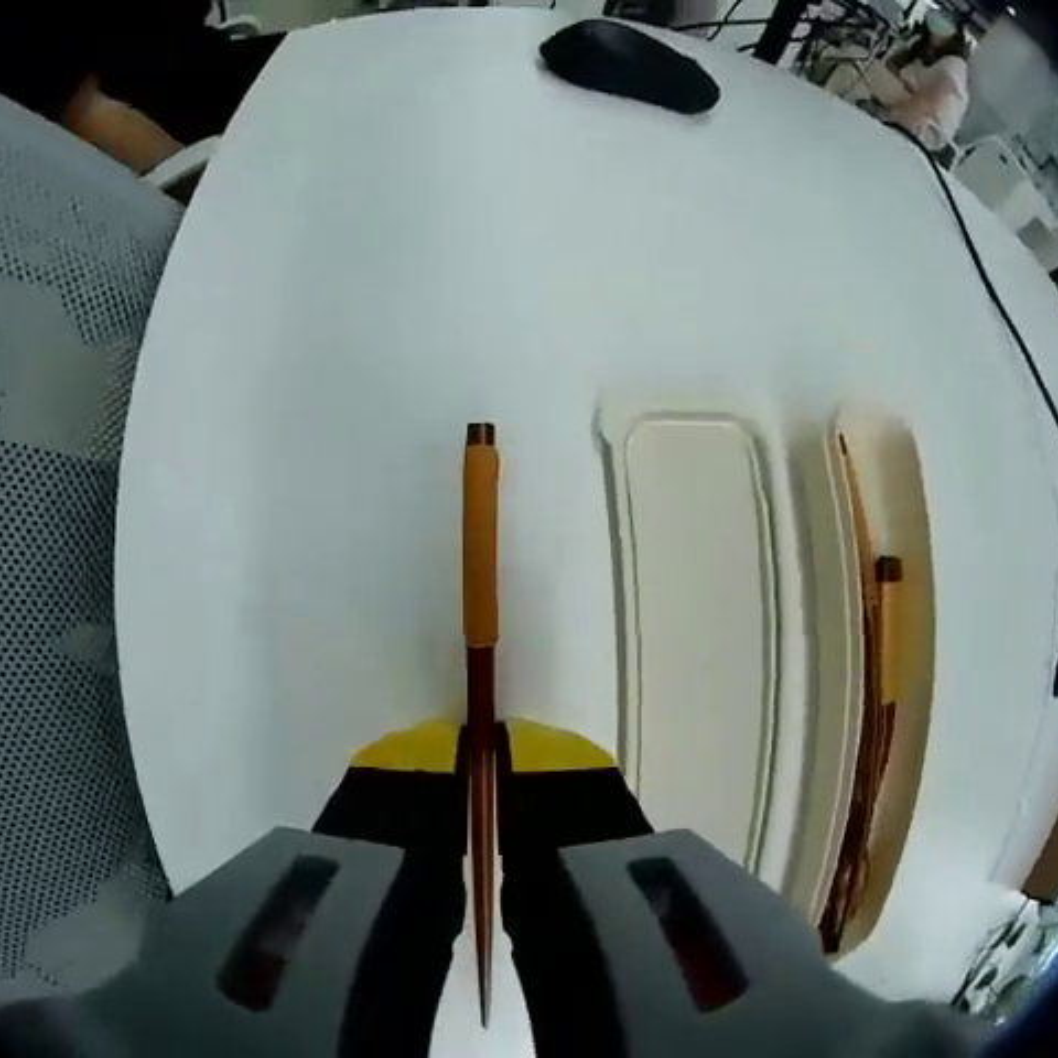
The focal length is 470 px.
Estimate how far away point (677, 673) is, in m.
0.124
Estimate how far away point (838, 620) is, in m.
0.121
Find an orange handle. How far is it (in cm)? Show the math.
Pixel: (481, 457)
Edge pixels: (481, 424), (481, 646)
Apparent size = 646 - 424 = 222 px
Actual size ≈ 6.1 cm
Distance from the camera = focal length · actual size / apparent size = 470 · 6.1 / 222 = 12.9 cm
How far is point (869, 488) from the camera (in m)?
0.128
